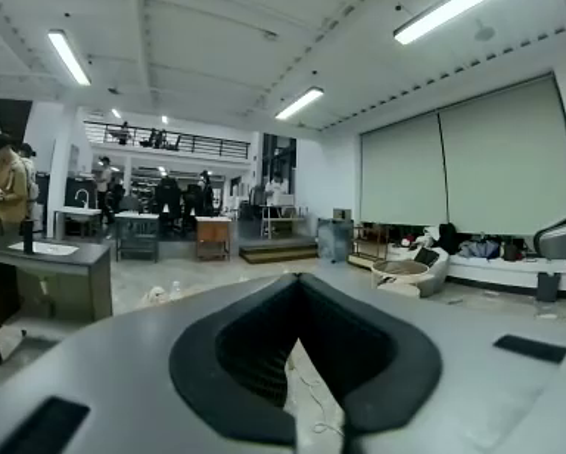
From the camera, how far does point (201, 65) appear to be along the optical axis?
2.35 metres

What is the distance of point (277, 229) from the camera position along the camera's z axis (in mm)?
6009

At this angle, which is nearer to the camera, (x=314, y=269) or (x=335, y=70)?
(x=335, y=70)

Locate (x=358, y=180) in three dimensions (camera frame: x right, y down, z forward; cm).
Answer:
(154.6, -90.4, 428.1)

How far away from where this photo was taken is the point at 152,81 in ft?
8.85

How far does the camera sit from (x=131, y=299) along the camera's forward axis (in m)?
2.22

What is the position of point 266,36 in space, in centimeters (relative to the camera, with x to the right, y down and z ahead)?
(-20.7, -198.3, 177.3)

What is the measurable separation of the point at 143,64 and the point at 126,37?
38.6cm

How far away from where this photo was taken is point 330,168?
4843mm

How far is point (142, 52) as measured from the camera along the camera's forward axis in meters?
1.73

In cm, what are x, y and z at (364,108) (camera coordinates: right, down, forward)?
(153.8, -215.4, 353.9)

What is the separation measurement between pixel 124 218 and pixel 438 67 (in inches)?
205.51

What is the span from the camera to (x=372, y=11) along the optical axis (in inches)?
46.95

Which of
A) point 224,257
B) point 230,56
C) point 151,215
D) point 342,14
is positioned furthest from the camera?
point 224,257

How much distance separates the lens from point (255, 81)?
2792mm

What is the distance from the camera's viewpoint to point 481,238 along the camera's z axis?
244.3 centimetres

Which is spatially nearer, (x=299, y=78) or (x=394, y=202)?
(x=299, y=78)

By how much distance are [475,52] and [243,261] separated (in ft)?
15.66

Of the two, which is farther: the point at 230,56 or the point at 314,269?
the point at 314,269

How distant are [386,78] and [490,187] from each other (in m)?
2.12

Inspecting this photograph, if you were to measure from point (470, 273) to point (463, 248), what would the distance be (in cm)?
35.0

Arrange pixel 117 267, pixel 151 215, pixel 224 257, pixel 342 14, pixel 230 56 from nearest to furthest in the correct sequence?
pixel 342 14, pixel 230 56, pixel 117 267, pixel 151 215, pixel 224 257

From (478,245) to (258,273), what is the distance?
3137mm
